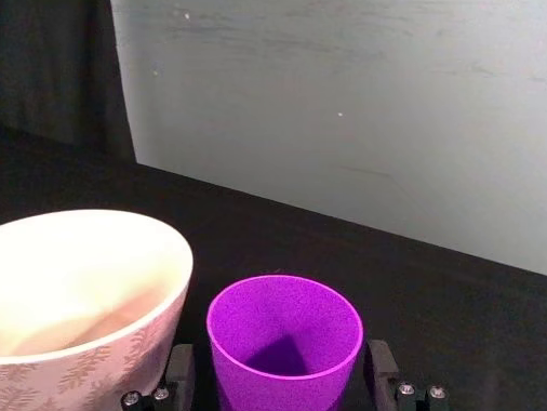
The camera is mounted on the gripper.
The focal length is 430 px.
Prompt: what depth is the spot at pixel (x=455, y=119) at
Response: 641 millimeters

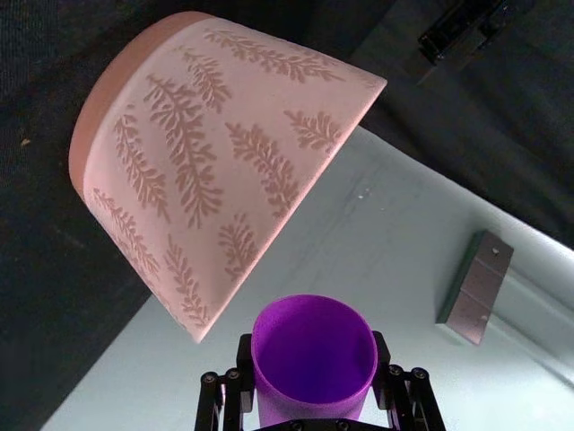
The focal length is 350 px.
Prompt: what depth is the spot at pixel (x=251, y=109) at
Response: 102 millimeters

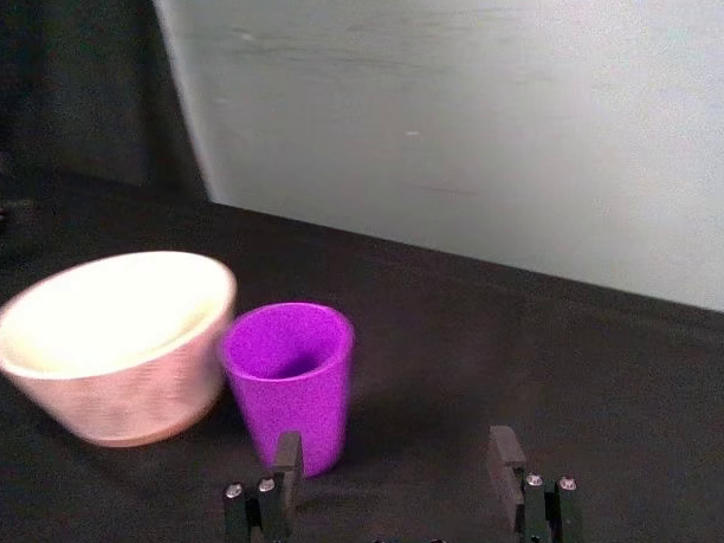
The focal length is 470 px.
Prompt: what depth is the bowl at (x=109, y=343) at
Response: 327 millimeters

